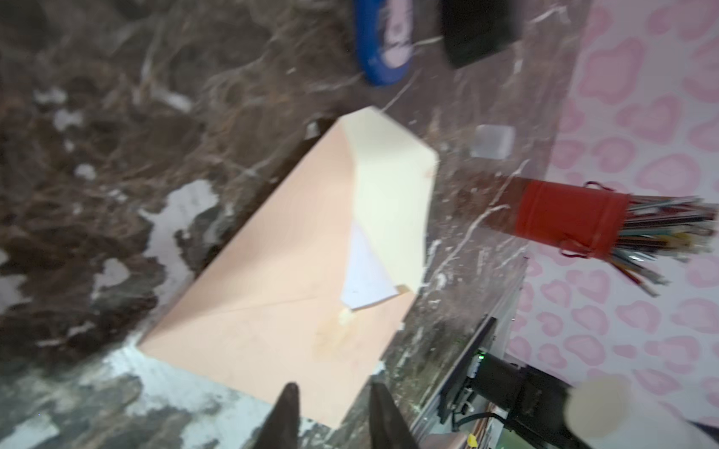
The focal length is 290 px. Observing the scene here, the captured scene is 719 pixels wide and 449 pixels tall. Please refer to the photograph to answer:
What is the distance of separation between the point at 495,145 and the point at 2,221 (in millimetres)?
284

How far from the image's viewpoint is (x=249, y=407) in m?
0.134

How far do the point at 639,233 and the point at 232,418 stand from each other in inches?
19.01

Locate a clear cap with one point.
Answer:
(494, 140)

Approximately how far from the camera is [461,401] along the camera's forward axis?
1.467 feet

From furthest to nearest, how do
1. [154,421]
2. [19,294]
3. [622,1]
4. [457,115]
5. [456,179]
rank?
[622,1], [456,179], [457,115], [154,421], [19,294]

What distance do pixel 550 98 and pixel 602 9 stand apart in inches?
8.62

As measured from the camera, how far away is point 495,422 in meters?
0.789

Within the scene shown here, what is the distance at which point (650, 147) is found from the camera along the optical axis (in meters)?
0.526

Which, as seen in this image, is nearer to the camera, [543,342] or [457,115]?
[457,115]

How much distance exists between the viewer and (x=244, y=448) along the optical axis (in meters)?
0.138

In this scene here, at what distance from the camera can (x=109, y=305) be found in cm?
8.0

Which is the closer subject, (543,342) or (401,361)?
(401,361)

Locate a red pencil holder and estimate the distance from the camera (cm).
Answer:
(569, 217), 42.8 cm

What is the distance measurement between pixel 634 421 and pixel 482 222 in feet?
0.870

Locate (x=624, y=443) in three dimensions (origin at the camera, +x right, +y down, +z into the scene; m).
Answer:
(0.078, 0.061, 0.091)

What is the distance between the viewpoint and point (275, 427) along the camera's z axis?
70 millimetres

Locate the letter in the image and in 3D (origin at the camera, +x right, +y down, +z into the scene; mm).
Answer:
(363, 272), at (1, 27, 173)

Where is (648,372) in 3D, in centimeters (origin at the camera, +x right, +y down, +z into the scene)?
(56.9, 27.5, 61.3)

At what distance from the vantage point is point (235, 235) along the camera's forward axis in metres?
0.107
